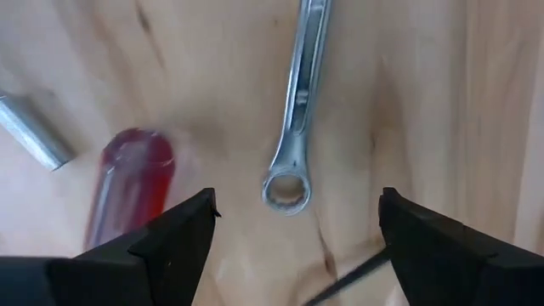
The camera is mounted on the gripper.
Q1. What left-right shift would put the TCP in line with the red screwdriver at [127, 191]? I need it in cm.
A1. left 6.5 centimetres

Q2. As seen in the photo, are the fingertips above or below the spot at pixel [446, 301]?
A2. above

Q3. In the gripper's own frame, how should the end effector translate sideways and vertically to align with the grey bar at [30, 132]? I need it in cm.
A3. left 10.9 centimetres / up 2.6 centimetres

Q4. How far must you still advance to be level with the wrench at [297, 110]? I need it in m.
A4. ~0.008 metres

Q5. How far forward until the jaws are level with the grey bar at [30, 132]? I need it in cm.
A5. ~1.0 centimetres

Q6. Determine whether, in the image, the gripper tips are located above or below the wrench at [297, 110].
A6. below

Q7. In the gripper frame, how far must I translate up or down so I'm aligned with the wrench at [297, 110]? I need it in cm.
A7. up 3.5 centimetres

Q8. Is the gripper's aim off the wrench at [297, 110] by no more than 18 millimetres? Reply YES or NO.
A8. NO

